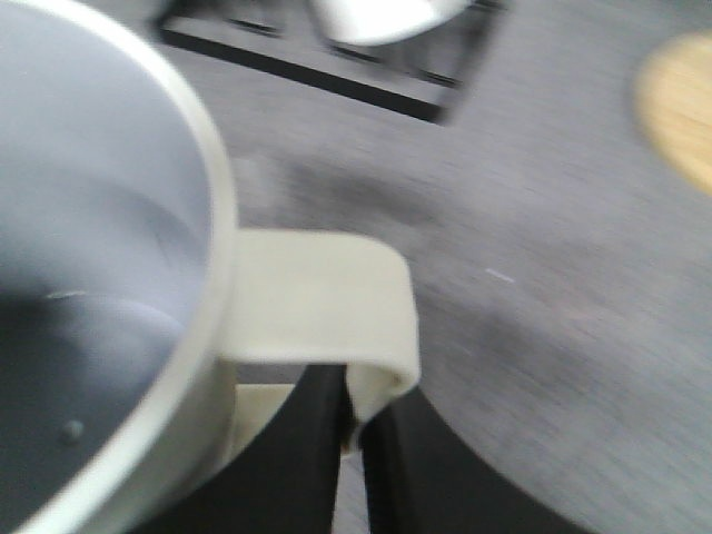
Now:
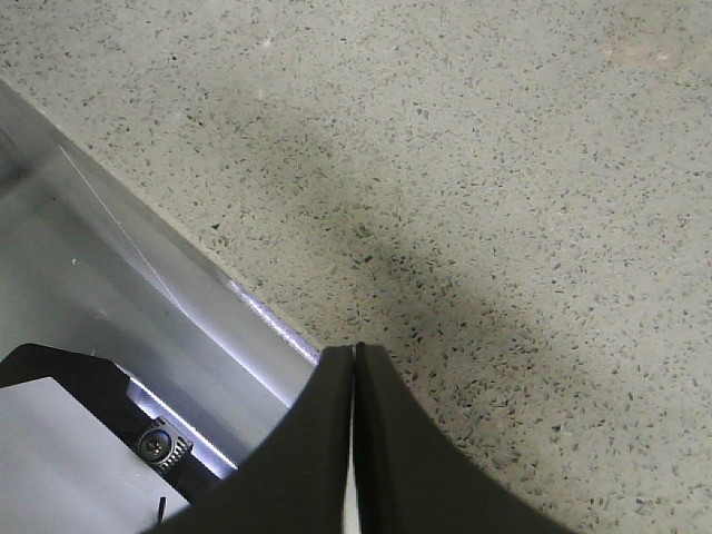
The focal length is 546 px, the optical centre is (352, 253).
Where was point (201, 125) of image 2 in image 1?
out of view
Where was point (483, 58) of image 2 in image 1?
out of view
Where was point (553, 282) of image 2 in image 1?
out of view
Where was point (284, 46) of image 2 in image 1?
out of view
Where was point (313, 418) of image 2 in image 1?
on the gripper
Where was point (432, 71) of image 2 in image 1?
out of view
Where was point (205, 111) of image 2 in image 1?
out of view
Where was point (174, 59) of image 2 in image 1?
out of view
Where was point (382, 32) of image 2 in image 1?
out of view
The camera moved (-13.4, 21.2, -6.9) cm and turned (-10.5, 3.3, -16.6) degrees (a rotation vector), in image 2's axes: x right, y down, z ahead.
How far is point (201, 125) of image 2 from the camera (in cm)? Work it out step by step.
Match in image 1: out of view, so can't triangulate
Depth ≈ 25.3 cm
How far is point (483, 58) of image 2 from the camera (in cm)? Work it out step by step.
Match in image 1: out of view, so can't triangulate
Depth ≈ 28.0 cm
